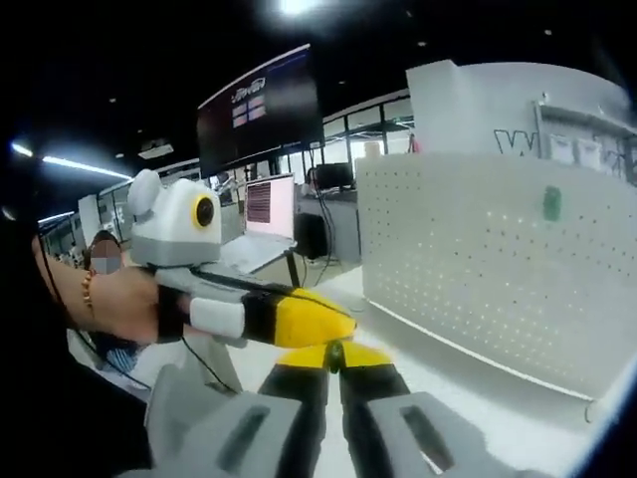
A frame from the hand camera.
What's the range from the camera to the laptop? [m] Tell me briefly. The laptop has a depth from the camera of 0.772 metres.
